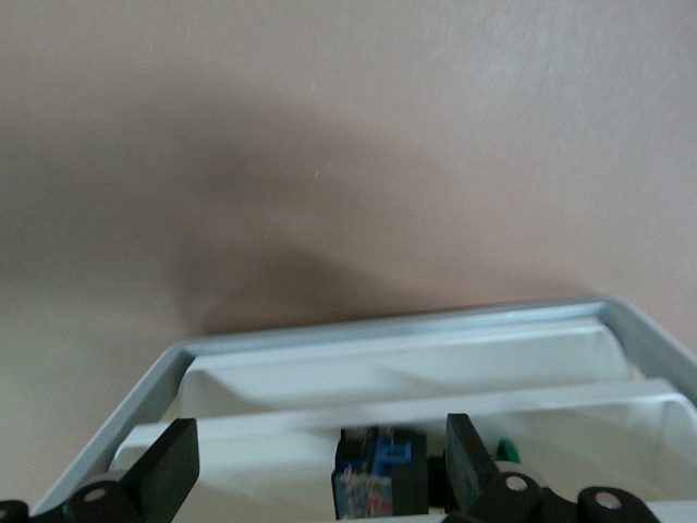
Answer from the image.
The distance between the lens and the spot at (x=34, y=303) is 29 cm.
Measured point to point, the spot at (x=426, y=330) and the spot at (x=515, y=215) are 8 cm apart.
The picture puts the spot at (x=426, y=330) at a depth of 25 cm.
